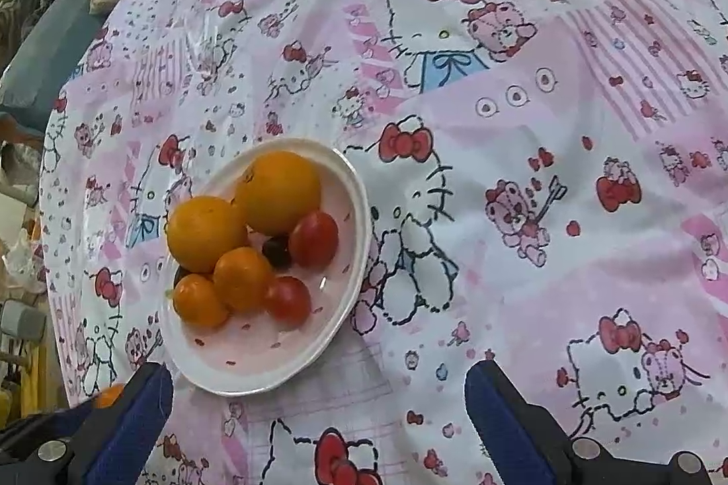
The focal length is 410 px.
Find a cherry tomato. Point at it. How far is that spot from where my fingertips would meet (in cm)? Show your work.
Where the fingertips would meet: at (322, 368), depth: about 12.9 cm
Cherry tomato: at (314, 238), depth: about 26.4 cm
Ahead = object depth - fingertip depth = 26.4 - 12.9 = 13.5 cm
Right of the fingertips: about -0.4 cm
Down from the fingertips: about -4.8 cm
Straight-line distance = sqrt(ahead^2 + right^2 + down^2) = sqrt(13.5^2 + (-0.4)^2 + (-4.8)^2) = 14.3 cm
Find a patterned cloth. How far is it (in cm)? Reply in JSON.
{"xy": [578, 59], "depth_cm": 19.5}
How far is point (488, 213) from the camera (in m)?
0.22
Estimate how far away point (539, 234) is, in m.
0.20
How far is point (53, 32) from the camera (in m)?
0.55
